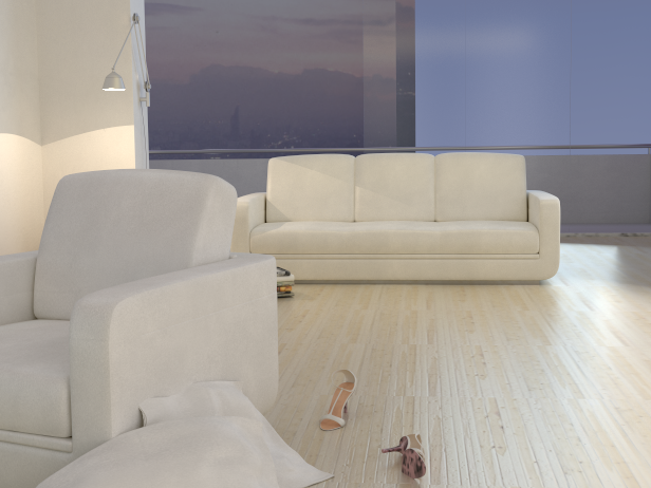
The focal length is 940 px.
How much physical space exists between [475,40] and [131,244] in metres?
6.77

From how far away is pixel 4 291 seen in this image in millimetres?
2970

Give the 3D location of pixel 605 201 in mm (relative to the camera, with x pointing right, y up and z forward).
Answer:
(2706, 415, 9080)

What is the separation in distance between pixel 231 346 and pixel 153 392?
1.26 feet

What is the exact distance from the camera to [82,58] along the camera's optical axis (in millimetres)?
6809

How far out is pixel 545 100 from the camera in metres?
9.03

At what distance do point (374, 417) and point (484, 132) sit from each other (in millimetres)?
6307

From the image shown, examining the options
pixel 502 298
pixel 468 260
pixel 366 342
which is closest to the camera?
pixel 366 342

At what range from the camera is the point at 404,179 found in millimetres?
6698

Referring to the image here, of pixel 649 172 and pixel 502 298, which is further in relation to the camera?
pixel 649 172

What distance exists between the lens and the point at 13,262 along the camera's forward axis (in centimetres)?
300

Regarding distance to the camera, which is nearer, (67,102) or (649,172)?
(67,102)

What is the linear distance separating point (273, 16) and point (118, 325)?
42.6ft

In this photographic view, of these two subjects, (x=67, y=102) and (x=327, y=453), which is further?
(x=67, y=102)

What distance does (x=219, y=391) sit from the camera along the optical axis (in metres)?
2.59

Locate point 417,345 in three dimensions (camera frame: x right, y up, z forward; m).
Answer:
(0.43, -0.47, 4.32)

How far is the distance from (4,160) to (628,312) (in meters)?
4.10

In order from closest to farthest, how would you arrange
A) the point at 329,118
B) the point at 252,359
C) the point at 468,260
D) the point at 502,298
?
the point at 252,359 < the point at 502,298 < the point at 468,260 < the point at 329,118

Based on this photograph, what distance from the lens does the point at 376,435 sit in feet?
9.87

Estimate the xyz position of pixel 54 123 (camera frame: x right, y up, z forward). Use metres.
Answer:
(-2.00, 0.89, 6.88)

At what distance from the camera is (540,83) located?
29.6ft

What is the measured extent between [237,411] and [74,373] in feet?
1.70

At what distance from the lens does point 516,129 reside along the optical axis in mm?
9091
